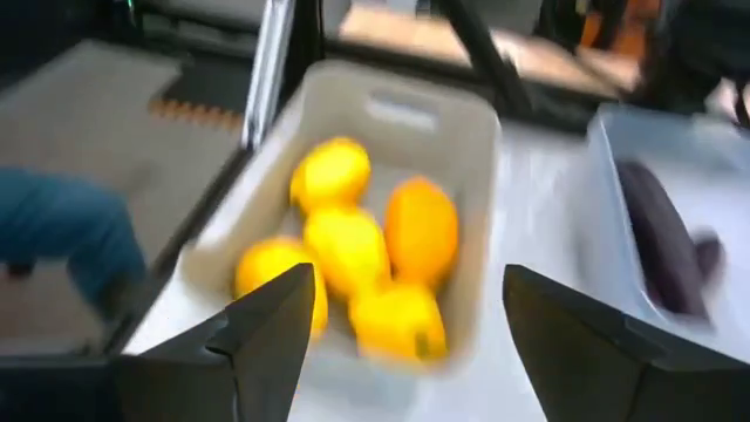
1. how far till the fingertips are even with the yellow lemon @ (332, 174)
16.1 centimetres
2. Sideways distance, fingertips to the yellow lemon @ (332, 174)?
left 4.2 centimetres
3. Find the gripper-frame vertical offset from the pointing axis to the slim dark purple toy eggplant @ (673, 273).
down 6.4 centimetres
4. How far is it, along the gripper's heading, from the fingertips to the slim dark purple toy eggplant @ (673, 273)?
11.4 centimetres
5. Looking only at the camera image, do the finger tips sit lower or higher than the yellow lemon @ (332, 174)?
lower
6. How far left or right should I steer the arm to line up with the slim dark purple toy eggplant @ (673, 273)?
right 17.7 centimetres
